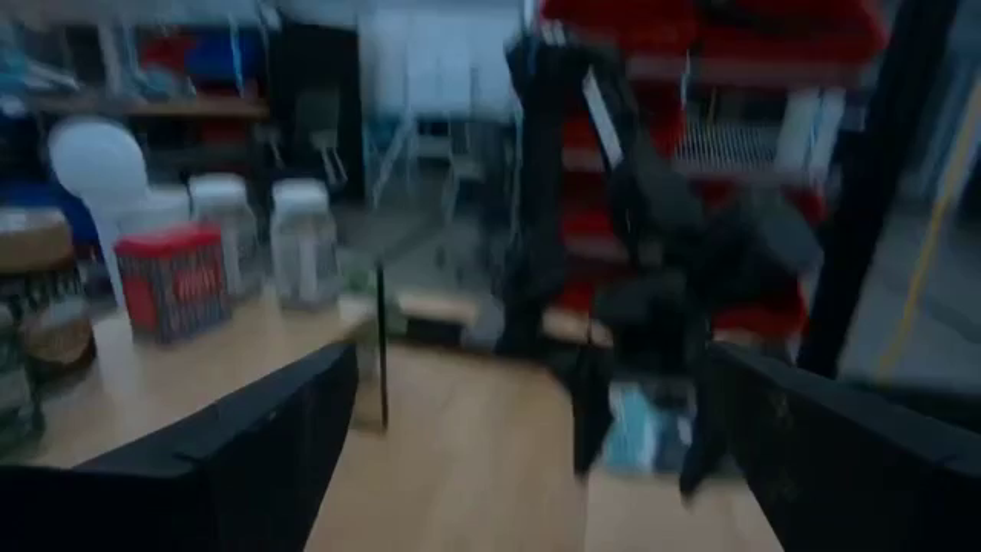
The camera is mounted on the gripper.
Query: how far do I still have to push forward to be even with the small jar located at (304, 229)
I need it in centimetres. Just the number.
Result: 32.1
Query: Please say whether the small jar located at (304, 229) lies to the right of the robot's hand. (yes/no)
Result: no
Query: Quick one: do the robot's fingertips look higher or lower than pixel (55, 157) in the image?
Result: lower
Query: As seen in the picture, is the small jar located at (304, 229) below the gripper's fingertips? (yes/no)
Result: no
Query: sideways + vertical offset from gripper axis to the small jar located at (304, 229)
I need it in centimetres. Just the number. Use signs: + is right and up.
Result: (-17.6, -4.9)
